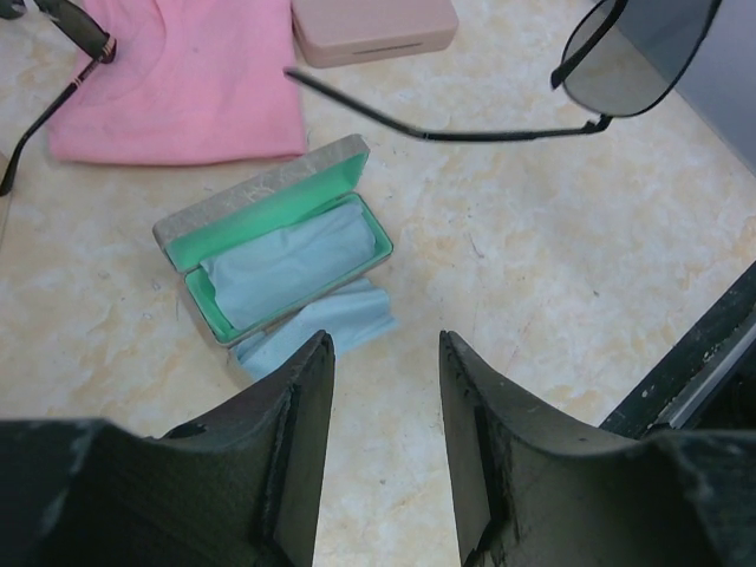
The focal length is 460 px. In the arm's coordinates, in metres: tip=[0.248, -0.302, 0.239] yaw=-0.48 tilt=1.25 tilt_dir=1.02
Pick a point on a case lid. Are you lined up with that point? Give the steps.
Case lid: pixel (264, 203)
Going straight down, the gripper lands at: (333, 412)
Error right in the image ≈ -0.059 m
Error up in the image ≈ 0.129 m
Image right, in the arm's axes = (cos(yaw), sin(yaw)) = (cos(-0.48), sin(-0.48)) = (0.887, -0.462)
Image up, in the arm's axes = (-sin(yaw), cos(yaw)) = (0.462, 0.887)
Move = error right × image right + error up × image up = -0.059 × (0.887, -0.462) + 0.129 × (0.462, 0.887) = (0.007, 0.142) m
Target = tip + move = (0.248, -0.302) + (0.007, 0.142) = (0.255, -0.160) m
Distance to move = √(0.007² + 0.142²) = 0.142 m
Lined up (within 0.02 m)? 0.142 ≥ 0.02, so no
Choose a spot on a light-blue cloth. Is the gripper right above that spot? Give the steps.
Light-blue cloth: pixel (356, 313)
Going straight down, the gripper lands at: (333, 412)
Error right in the image ≈ 0.014 m
Error up in the image ≈ 0.076 m
Image right, in the arm's axes = (cos(yaw), sin(yaw)) = (cos(-0.48), sin(-0.48)) = (0.887, -0.462)
Image up, in the arm's axes = (-sin(yaw), cos(yaw)) = (0.462, 0.887)
Move = error right × image right + error up × image up = 0.014 × (0.887, -0.462) + 0.076 × (0.462, 0.887) = (0.048, 0.061) m
Target = tip + move = (0.248, -0.302) + (0.048, 0.061) = (0.296, -0.241) m
Distance to move = √(0.048² + 0.061²) = 0.078 m
Lined up (within 0.02 m)? 0.078 ≥ 0.02, so no
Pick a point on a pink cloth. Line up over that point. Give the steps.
Pink cloth: pixel (195, 89)
Going straight down, the gripper lands at: (333, 412)
Error right in the image ≈ -0.131 m
Error up in the image ≈ 0.258 m
Image right, in the arm's axes = (cos(yaw), sin(yaw)) = (cos(-0.48), sin(-0.48)) = (0.887, -0.462)
Image up, in the arm's axes = (-sin(yaw), cos(yaw)) = (0.462, 0.887)
Move = error right × image right + error up × image up = -0.131 × (0.887, -0.462) + 0.258 × (0.462, 0.887) = (0.003, 0.289) m
Target = tip + move = (0.248, -0.302) + (0.003, 0.289) = (0.251, -0.013) m
Distance to move = √(0.003² + 0.289²) = 0.289 m
Lined up before moving (within 0.02 m)? 0.289 ≥ 0.02, so no
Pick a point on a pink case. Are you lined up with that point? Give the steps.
Pink case: pixel (339, 32)
Going straight down, the gripper lands at: (333, 412)
Error right in the image ≈ -0.012 m
Error up in the image ≈ 0.341 m
Image right, in the arm's axes = (cos(yaw), sin(yaw)) = (cos(-0.48), sin(-0.48)) = (0.887, -0.462)
Image up, in the arm's axes = (-sin(yaw), cos(yaw)) = (0.462, 0.887)
Move = error right × image right + error up × image up = -0.012 × (0.887, -0.462) + 0.341 × (0.462, 0.887) = (0.147, 0.308) m
Target = tip + move = (0.248, -0.302) + (0.147, 0.308) = (0.395, 0.006) m
Distance to move = √(0.147² + 0.308²) = 0.341 m
Lined up (within 0.02 m)? 0.341 ≥ 0.02, so no
